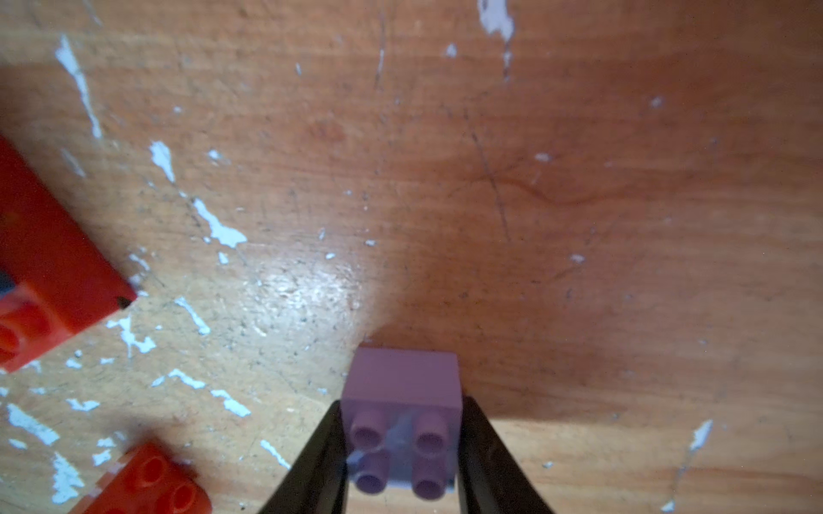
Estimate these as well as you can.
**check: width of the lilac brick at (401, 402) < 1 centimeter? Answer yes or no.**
No.

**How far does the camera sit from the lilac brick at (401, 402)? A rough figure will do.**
Maybe 3 inches.

